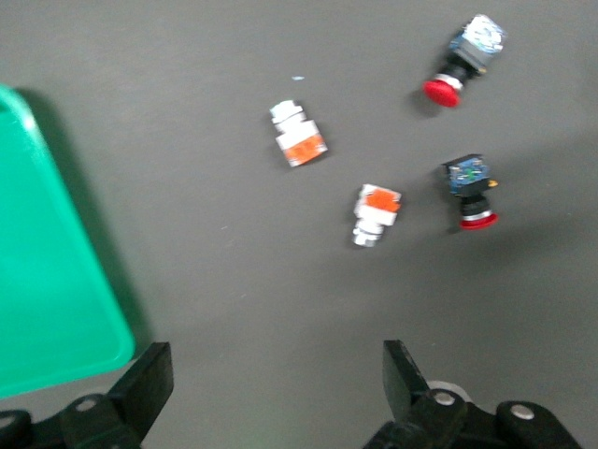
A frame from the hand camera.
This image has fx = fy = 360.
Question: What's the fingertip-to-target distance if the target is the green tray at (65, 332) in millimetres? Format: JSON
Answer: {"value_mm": 405}

